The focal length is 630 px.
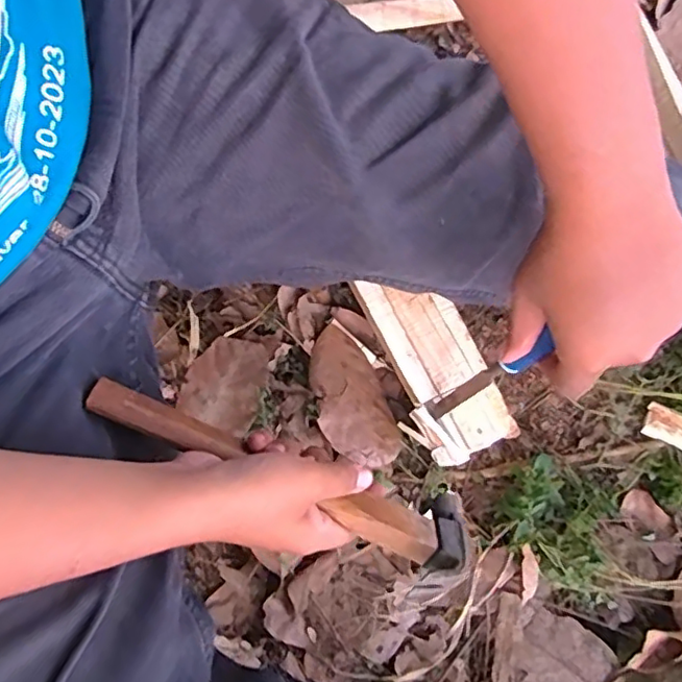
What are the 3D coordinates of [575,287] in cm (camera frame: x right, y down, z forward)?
(12.4, -2.8, 33.2)

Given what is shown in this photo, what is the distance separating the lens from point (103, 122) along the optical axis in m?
0.334

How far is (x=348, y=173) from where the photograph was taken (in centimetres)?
41.6

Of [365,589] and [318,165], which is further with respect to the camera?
[365,589]

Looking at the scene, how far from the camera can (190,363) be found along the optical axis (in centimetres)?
60.5

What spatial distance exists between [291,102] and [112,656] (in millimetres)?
341

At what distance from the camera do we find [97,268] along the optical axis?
1.190ft

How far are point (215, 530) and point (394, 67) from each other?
32.3 centimetres

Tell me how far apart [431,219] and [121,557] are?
29.0cm

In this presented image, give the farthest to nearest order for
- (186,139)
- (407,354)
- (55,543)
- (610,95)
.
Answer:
(407,354) → (186,139) → (55,543) → (610,95)

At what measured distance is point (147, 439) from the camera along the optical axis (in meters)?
0.417

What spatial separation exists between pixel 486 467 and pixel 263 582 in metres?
0.237

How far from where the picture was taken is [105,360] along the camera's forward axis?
1.365 feet

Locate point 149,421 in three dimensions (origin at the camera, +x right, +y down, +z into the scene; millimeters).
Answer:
(-122, 52, 401)

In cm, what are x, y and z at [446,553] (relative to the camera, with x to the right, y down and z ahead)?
(7.3, 14.6, 43.3)

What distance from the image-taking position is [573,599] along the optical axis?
1.874 feet

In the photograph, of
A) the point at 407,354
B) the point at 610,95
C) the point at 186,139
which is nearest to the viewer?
the point at 610,95

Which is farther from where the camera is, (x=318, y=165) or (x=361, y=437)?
(x=361, y=437)

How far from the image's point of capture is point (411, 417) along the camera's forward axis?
597 mm

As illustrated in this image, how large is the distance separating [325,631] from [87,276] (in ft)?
1.269

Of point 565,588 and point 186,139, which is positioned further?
point 565,588

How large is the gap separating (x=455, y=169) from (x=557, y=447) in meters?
0.315

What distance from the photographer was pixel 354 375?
1.967 ft
